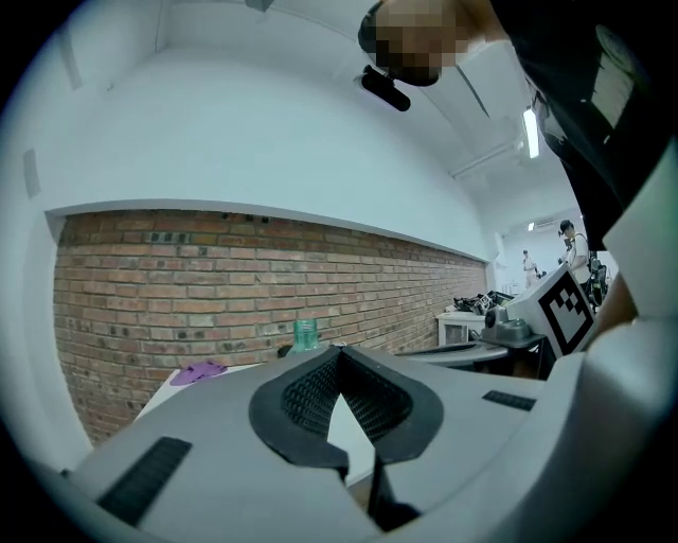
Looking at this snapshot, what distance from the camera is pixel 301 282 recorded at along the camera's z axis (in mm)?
791

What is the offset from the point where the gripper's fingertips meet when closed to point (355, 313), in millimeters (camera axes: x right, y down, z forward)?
(87, 204, 822)

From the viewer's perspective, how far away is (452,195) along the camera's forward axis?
199.2cm

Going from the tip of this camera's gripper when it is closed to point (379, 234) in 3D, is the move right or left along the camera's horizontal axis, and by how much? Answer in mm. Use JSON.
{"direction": "right", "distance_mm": 268}

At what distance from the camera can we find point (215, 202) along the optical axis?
512 millimetres

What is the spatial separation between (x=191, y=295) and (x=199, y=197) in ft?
1.30

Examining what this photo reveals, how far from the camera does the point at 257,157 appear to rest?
0.61 meters

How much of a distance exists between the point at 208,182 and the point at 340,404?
2.972ft

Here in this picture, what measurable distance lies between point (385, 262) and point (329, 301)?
0.52 m

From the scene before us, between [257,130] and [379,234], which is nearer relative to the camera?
[257,130]

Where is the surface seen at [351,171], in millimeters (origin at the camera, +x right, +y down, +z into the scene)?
(73, -620, 910)

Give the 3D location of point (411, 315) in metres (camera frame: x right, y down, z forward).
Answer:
(0.587, 0.370, 1.217)

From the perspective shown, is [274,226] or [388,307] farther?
[388,307]

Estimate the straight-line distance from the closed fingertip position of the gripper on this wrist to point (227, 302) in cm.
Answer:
69.9

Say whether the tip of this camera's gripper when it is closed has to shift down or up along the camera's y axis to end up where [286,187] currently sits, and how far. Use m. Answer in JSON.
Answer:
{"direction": "up", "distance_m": 0.435}

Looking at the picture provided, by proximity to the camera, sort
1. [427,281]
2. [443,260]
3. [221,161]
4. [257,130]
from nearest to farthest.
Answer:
[221,161] → [257,130] → [427,281] → [443,260]

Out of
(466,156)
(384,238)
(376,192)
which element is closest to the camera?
(376,192)

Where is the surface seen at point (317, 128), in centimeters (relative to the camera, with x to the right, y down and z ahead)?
(-14.2, -90.5, 82.5)

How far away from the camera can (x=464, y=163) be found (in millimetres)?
2043

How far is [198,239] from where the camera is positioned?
0.56 meters

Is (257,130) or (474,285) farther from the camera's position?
(474,285)

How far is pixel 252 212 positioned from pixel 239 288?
1.131 feet

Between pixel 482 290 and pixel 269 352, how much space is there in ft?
12.62

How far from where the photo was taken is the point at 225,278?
0.61 metres

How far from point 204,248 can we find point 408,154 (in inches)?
76.94

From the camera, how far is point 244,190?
567 mm

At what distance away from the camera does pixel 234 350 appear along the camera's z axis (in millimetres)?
582
